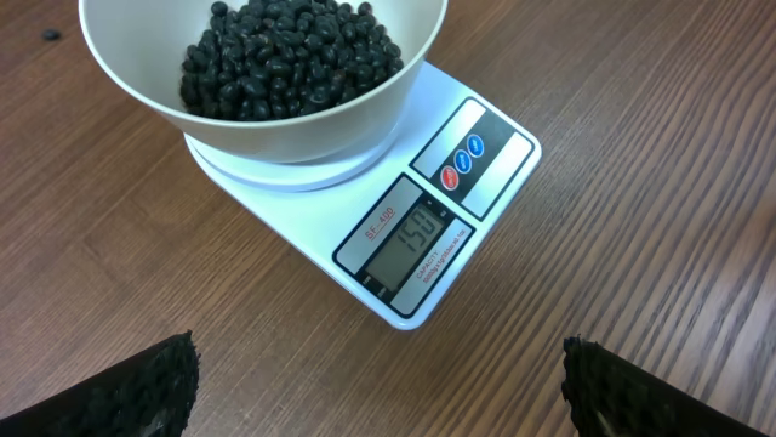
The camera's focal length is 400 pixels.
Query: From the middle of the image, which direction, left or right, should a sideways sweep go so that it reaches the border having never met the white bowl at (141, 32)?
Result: right
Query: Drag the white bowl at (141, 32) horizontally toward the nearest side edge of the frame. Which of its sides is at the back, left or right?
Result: right
